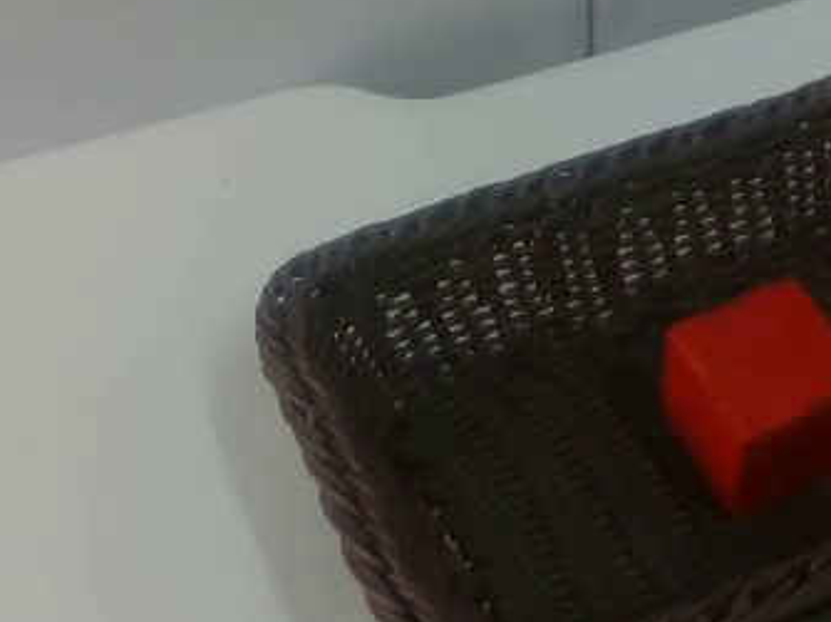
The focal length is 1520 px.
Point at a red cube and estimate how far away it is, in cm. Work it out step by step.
Position in the image: (762, 382)
Opposite edges: (723, 306), (812, 483)
Apparent size = √((812 - 723)² + (483 - 306)²) = 198 px
Physical size ≈ 6.8 cm
Depth = focal length × physical size / apparent size = 1520 × 6.8 / 198 = 52.2 cm
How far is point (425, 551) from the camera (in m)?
0.48
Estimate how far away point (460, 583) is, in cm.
49.7
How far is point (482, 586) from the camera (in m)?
0.50
